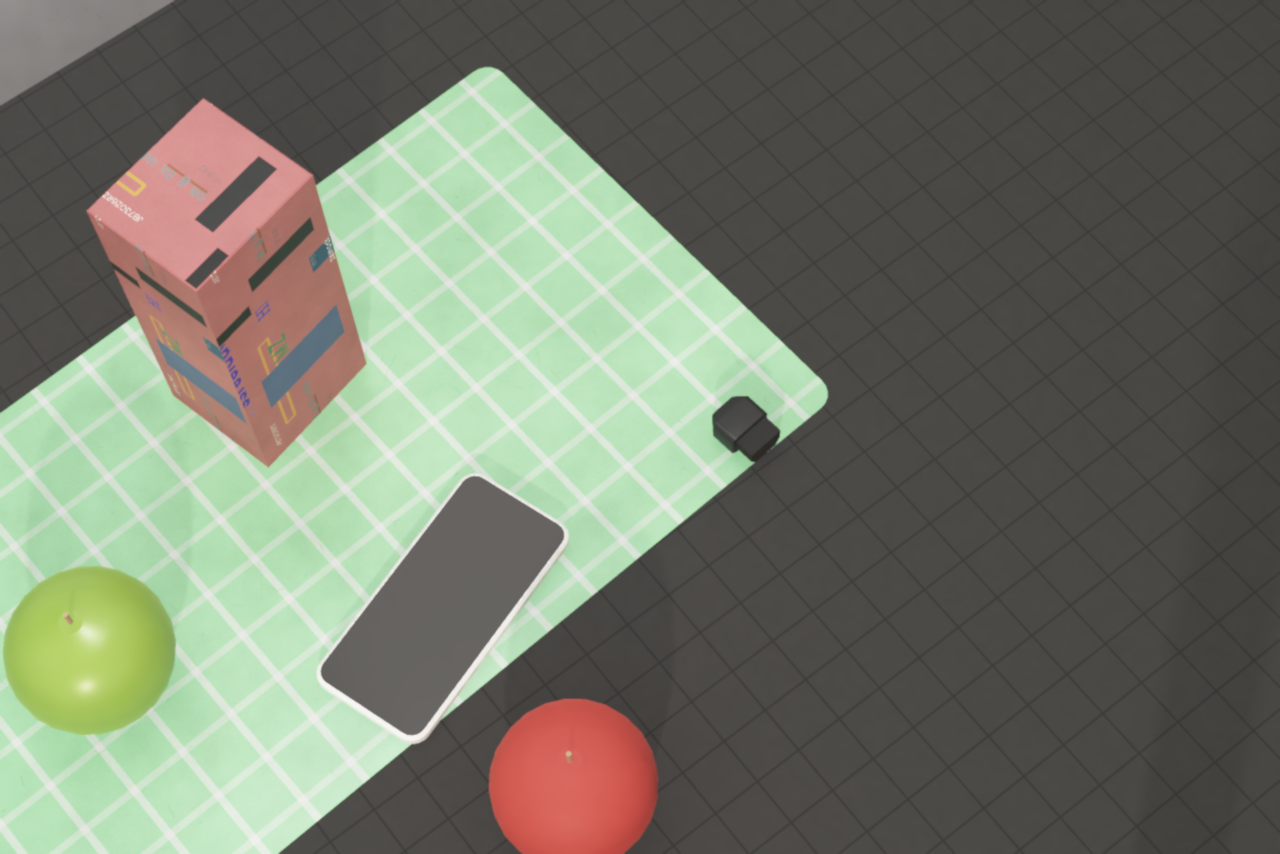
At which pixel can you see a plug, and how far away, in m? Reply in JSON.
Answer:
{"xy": [744, 428], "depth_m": 1.183}

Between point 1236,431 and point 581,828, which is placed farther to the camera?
point 1236,431

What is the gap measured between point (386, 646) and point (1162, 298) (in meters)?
0.465

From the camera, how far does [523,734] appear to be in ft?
3.476

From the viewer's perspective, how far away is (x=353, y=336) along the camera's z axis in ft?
3.900

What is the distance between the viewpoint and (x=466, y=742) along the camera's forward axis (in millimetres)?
1128

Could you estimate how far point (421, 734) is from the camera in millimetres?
1122

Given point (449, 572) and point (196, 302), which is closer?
point (196, 302)

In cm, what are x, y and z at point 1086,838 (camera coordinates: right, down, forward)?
(22.0, 20.3, 109.9)

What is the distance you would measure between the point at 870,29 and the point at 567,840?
1.752 feet

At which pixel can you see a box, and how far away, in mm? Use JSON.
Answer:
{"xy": [233, 280], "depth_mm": 1046}

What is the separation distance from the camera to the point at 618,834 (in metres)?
1.050

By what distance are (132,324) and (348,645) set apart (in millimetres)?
235

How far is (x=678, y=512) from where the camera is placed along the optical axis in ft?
3.874

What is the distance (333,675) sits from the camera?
113.6 centimetres

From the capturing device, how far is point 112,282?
1250mm

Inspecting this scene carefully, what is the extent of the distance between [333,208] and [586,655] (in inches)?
12.12

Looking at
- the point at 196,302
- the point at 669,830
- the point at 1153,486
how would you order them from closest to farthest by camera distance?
the point at 196,302, the point at 669,830, the point at 1153,486

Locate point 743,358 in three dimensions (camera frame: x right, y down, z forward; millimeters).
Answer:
(57, -37, 1220)
